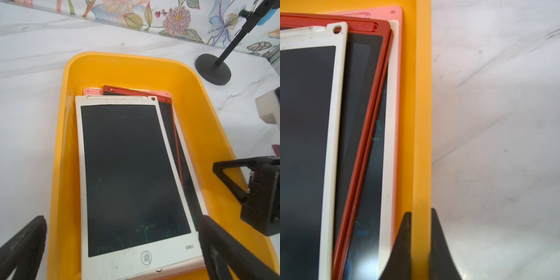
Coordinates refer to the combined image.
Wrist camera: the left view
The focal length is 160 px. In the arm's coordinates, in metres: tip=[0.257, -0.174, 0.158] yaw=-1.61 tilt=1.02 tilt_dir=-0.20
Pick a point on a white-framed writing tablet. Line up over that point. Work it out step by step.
White-framed writing tablet: at (131, 174)
Where the gripper would land: (98, 230)
Error right in the picture: about 0.043 m
Error up in the picture: about 0.070 m
Picture right, in the arm's axes = (cos(yaw), sin(yaw)) = (cos(-1.61), sin(-1.61)) = (-0.039, -0.999)
Picture up, in the arm's axes = (-sin(yaw), cos(yaw)) = (0.999, -0.039)
Move = error right * picture right + error up * picture up = 0.043 * (-0.039, -0.999) + 0.070 * (0.999, -0.039) = (0.068, -0.046) m
Goal = tip + move = (0.257, -0.174) + (0.068, -0.046) = (0.325, -0.220) m
Length of the move = sqrt(0.068^2 + (-0.046)^2) = 0.082 m
Already lined up (within 0.02 m)? 0.082 >= 0.02, so no
